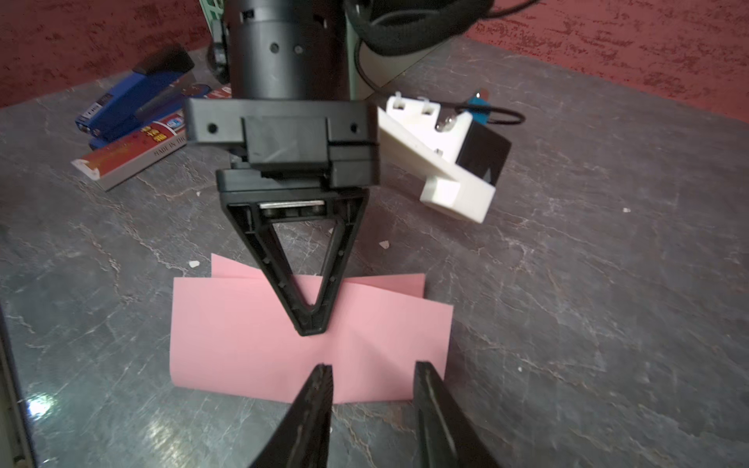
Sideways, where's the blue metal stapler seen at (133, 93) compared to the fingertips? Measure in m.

0.273 metres left.

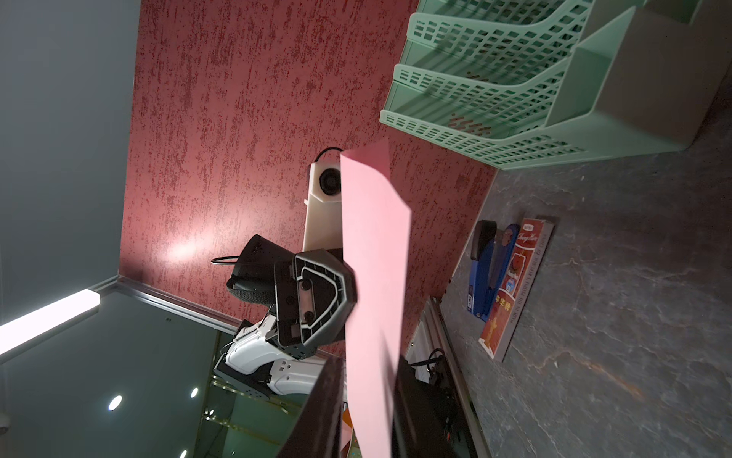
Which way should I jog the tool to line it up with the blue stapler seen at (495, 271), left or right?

Right.

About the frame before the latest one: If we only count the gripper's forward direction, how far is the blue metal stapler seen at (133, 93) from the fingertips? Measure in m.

0.267 metres.

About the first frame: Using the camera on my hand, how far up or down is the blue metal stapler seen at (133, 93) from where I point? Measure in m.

0.084 metres up.

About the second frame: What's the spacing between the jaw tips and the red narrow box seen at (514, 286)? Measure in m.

0.348 metres.

